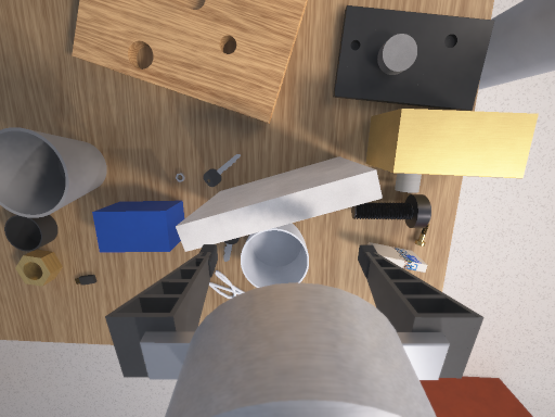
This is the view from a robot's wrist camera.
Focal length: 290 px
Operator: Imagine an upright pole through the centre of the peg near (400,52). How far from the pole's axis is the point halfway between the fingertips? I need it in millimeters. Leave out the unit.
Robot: 183
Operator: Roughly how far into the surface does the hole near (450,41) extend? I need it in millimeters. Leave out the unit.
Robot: 5
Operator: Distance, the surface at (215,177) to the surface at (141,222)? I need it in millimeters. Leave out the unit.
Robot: 94
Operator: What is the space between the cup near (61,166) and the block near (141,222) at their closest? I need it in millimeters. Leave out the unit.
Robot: 21
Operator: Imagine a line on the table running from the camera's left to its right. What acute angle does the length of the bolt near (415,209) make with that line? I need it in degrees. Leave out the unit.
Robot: 0
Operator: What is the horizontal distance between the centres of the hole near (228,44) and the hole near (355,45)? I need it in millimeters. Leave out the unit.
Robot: 130
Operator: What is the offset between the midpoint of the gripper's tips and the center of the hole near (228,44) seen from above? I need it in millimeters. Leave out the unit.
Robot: 170
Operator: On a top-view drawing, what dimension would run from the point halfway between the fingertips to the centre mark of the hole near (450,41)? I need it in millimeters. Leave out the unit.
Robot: 231
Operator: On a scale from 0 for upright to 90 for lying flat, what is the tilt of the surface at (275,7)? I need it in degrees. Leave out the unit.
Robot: 90
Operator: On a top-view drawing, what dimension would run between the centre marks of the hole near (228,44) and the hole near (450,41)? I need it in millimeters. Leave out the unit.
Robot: 226
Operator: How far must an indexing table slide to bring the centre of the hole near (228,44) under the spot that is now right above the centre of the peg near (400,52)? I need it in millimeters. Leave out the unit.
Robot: 171
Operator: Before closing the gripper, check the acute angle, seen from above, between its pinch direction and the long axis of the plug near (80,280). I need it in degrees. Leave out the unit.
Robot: 10
